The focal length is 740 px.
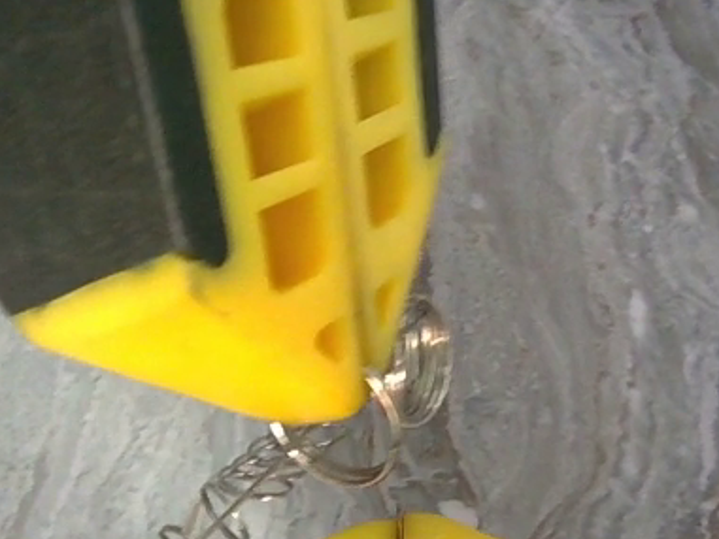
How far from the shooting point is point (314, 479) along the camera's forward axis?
0.980 ft

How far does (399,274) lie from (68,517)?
0.210 m

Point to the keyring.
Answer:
(427,362)

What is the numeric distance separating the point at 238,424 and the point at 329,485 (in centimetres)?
4.4

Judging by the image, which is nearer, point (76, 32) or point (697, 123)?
point (76, 32)

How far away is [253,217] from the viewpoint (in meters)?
0.073

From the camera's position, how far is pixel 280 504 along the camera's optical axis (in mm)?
289

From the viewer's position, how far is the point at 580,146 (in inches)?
18.81

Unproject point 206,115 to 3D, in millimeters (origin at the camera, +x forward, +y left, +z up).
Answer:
(67, 14, 14)

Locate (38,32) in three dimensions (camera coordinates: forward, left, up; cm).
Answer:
(6.5, 2.8, 2.0)

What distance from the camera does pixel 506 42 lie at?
19.80 inches

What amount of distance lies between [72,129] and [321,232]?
2.8 centimetres

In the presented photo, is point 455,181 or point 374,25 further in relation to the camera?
point 455,181

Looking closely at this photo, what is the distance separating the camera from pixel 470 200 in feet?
1.356

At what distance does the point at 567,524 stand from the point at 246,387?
28.7 cm

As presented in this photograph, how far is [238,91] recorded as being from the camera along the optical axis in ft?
0.229

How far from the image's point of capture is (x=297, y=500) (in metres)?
0.292

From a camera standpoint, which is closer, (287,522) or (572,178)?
(287,522)
